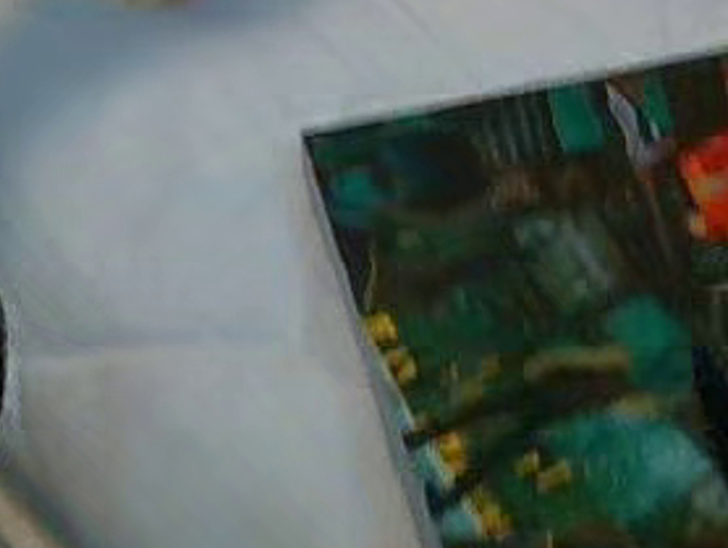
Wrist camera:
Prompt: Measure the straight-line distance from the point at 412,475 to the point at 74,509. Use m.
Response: 0.099

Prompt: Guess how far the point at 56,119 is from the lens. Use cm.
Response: 31.3

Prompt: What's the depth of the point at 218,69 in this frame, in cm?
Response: 31.7

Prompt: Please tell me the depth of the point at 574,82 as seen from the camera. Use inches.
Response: 11.8

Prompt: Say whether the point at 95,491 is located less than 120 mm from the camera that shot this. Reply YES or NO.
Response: NO.

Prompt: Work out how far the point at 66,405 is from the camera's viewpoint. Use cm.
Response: 27.8

